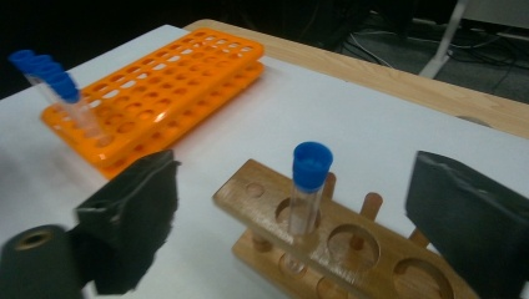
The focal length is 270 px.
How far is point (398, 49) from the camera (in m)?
1.65
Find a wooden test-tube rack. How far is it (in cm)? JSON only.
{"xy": [366, 263], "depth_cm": 12.1}
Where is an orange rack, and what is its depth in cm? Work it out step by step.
Pixel: (151, 101)
Endpoints: (72, 146), (261, 45)
Size in pixels = √((261 − 72)² + (146 − 45)²) = 214 px
Physical size ≈ 24.0 cm
Depth = focal length × physical size / size in pixels = 270 × 24.0 / 214 = 30.3 cm
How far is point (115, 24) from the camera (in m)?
1.08
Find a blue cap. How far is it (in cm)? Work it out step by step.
Pixel: (313, 155)
Endpoints: (313, 142), (313, 189)
Size in pixels = 189 − 142 = 47 px
Physical size ≈ 2.0 cm
Depth = focal length × physical size / size in pixels = 270 × 2.0 / 47 = 11.5 cm
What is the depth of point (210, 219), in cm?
23.7
